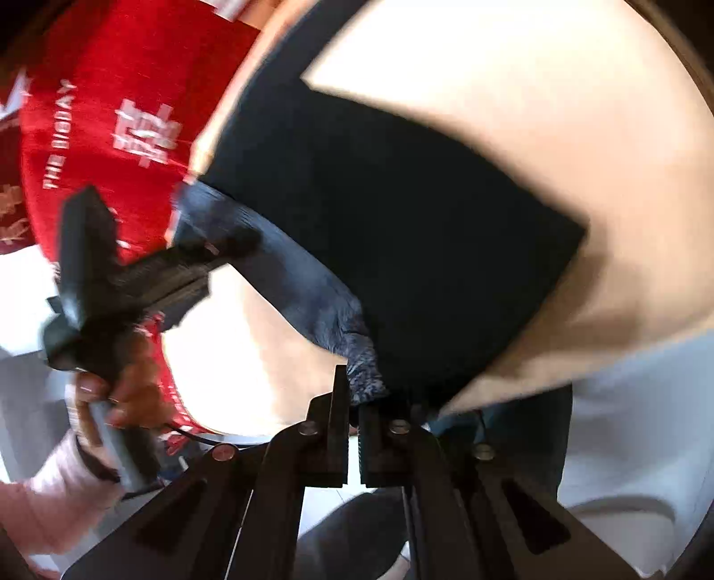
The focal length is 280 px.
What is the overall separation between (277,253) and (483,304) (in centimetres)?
13.4

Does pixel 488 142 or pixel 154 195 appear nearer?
pixel 488 142

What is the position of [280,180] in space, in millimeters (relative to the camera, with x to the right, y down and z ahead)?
(-51, -89, 180)

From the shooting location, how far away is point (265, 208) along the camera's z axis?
188 millimetres

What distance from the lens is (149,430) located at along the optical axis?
0.134 metres

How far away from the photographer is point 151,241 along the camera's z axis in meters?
0.588

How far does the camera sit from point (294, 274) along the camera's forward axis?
17.3cm

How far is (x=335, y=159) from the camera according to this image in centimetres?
15.2

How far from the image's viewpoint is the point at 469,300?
0.388 ft

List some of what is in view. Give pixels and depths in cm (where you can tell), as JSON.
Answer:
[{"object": "pants", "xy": [402, 222], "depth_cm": 13.3}, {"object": "red quilt", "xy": [112, 111]}]

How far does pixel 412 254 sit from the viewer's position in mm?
131

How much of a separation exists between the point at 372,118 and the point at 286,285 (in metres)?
0.119

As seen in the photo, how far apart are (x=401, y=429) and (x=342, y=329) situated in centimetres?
8.3

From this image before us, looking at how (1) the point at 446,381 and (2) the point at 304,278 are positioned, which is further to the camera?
(2) the point at 304,278

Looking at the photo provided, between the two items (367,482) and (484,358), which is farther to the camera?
(484,358)

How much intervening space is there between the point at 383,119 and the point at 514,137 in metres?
0.075

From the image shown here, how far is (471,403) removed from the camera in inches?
4.99

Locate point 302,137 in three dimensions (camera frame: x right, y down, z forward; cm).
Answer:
(-3.4, -11.8, 16.7)
